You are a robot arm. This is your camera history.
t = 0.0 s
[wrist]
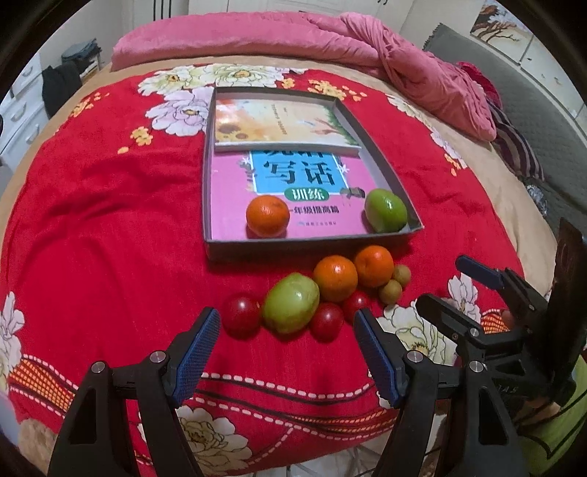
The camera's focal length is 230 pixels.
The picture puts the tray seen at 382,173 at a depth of 11.0 inches.
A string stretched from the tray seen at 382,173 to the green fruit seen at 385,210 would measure 3.9 inches.
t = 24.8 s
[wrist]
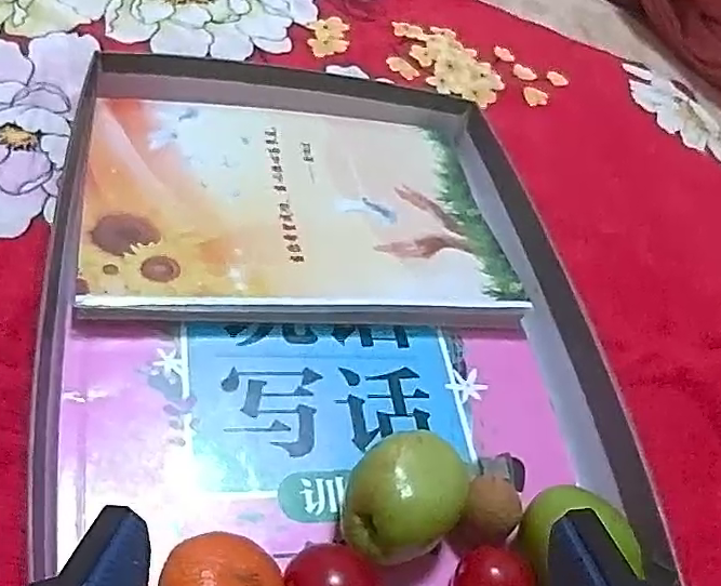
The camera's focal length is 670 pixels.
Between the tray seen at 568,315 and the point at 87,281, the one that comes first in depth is the point at 87,281.
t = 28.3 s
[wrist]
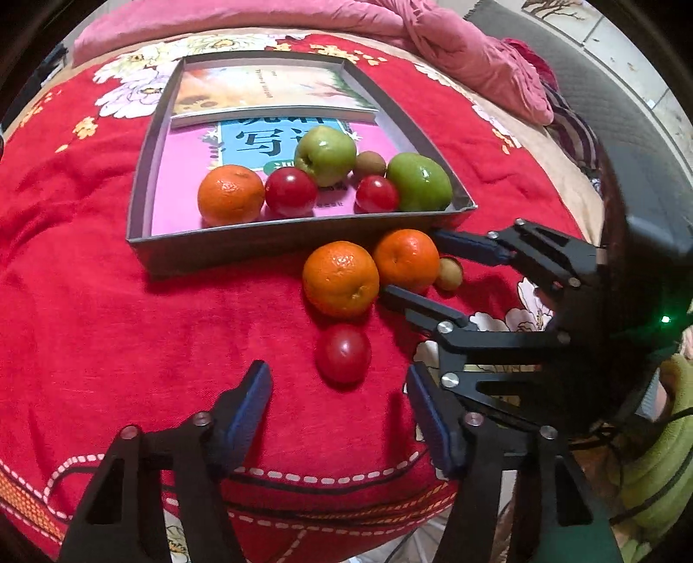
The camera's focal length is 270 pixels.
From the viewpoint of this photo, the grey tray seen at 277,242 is 5.3 inches away.
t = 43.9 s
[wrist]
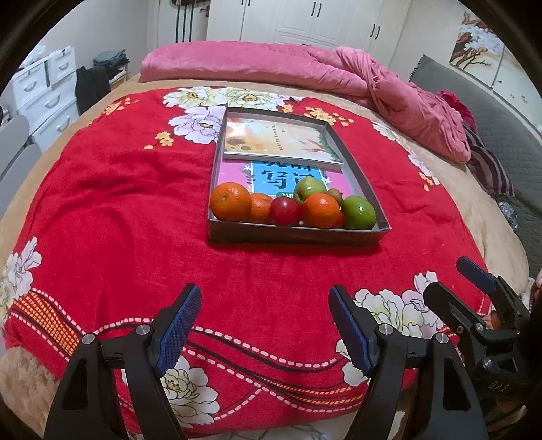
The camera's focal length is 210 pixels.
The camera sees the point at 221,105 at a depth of 16.1 inches.
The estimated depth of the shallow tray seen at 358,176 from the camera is 12.3 inches.
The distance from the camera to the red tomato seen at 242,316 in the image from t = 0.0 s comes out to 6.3 inches.
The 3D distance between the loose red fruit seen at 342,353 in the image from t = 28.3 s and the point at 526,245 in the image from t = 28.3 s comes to 5.2 inches.
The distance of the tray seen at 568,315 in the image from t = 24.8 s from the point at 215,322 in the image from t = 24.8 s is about 6.3 inches.
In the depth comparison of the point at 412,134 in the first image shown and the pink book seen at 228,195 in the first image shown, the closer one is the pink book seen at 228,195 in the first image shown.
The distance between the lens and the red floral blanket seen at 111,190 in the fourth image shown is 9.5 inches.
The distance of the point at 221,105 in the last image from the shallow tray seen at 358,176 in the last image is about 13.3 inches.
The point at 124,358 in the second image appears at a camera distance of 9.6 inches.
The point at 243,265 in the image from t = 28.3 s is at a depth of 5.5 inches.
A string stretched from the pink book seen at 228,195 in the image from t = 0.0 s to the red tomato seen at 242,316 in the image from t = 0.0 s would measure 5.0 inches.
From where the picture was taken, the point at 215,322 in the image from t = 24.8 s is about 10.5 inches away.
